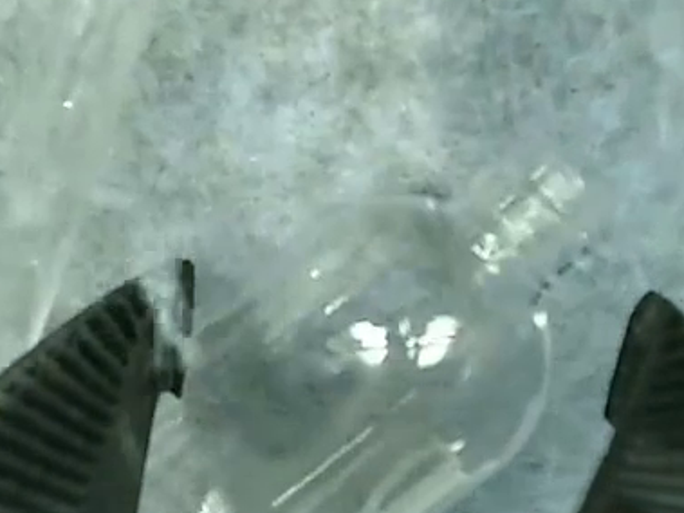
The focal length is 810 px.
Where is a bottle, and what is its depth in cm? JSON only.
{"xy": [374, 380], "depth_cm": 14.1}
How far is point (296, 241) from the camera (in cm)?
13.1
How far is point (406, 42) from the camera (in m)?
0.117
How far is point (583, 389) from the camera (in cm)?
14.0
